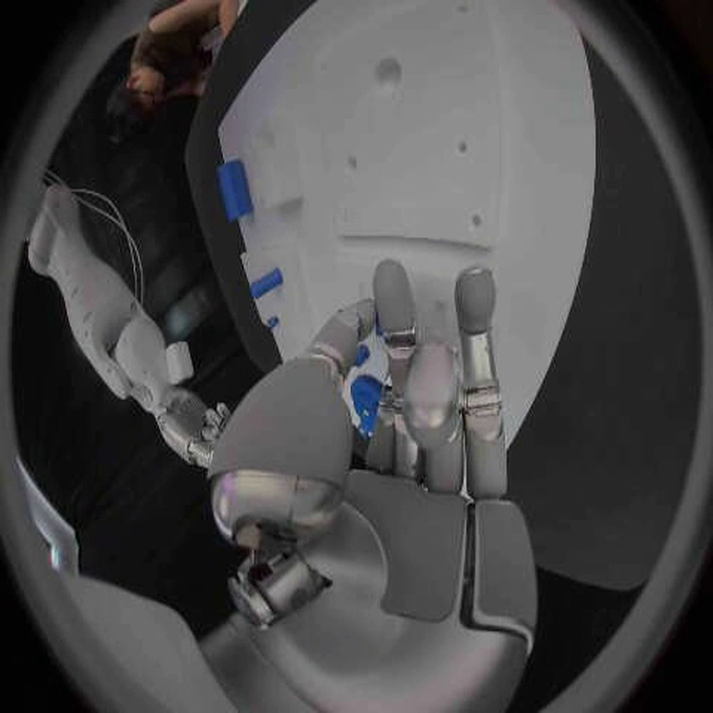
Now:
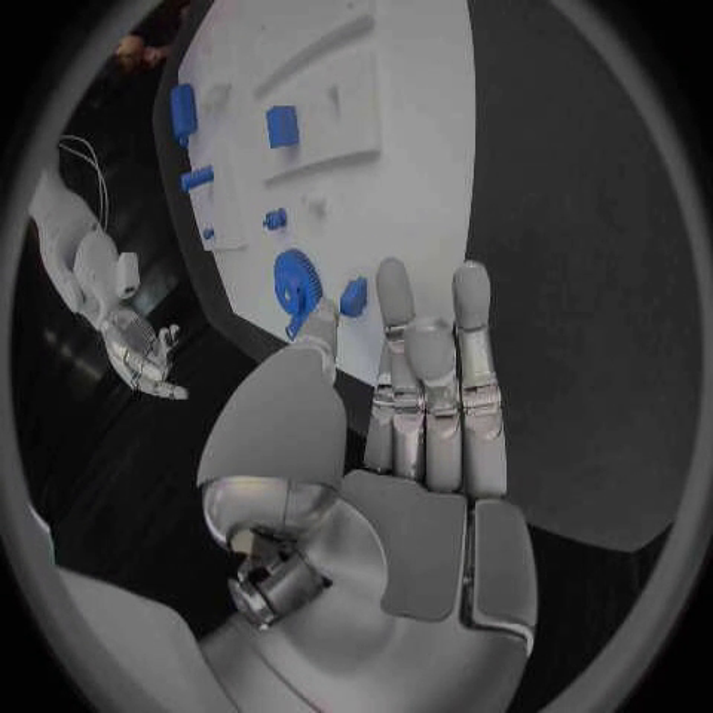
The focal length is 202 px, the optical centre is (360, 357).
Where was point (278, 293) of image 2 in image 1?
[356, 406]
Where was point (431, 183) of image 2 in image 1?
[505, 392]
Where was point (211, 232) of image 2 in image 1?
[276, 320]
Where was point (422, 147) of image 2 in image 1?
[506, 369]
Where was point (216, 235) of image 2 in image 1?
[281, 326]
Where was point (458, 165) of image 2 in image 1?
[527, 388]
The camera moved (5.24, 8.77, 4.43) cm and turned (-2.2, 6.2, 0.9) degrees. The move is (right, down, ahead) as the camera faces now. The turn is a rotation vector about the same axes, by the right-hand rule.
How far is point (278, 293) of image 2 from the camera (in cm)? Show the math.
In image 1: (356, 406)
Lens distortion: too large to triangulate
Depth by eye ≈ 18.6 cm
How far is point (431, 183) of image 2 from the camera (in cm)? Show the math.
In image 1: (505, 392)
Lens distortion: too large to triangulate
Depth by eye ≈ 8.8 cm
